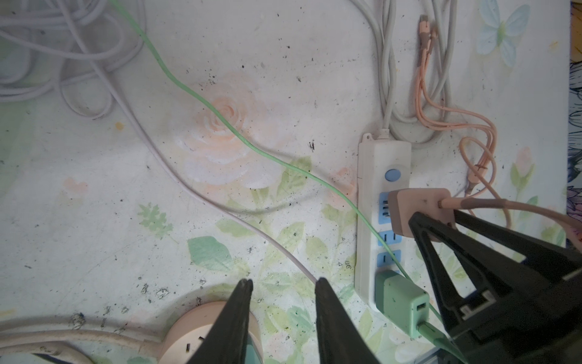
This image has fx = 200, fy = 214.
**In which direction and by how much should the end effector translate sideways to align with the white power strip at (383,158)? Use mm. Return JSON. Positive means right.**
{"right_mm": 110}

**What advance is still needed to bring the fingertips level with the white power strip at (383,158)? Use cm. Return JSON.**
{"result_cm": 14.1}

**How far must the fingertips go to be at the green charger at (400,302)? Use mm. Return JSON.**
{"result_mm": 168}

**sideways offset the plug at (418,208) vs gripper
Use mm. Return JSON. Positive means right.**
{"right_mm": 123}

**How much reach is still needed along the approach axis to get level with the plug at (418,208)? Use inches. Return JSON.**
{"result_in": 3.5}

